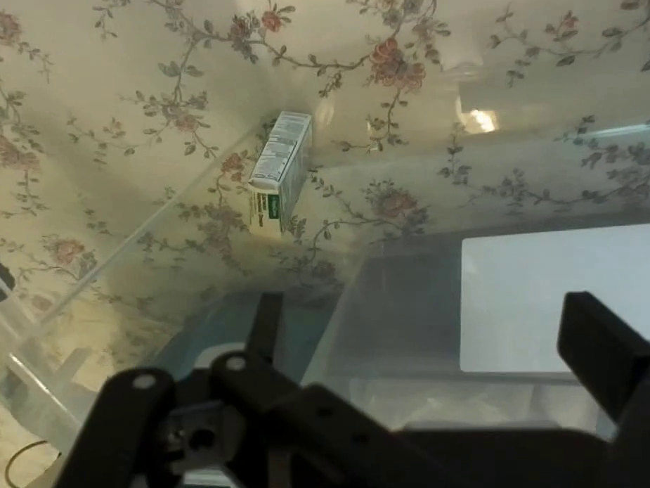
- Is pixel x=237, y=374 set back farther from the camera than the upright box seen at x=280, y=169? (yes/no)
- No
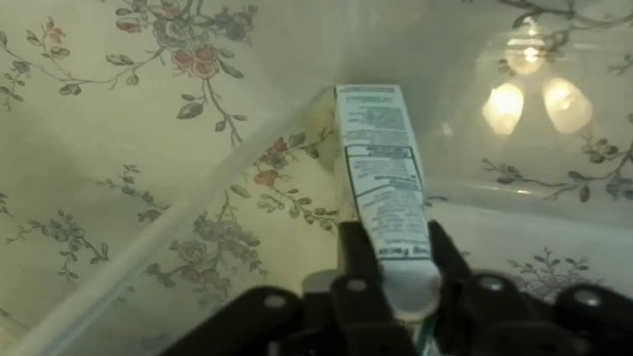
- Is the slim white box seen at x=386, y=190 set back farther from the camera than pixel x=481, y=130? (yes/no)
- No
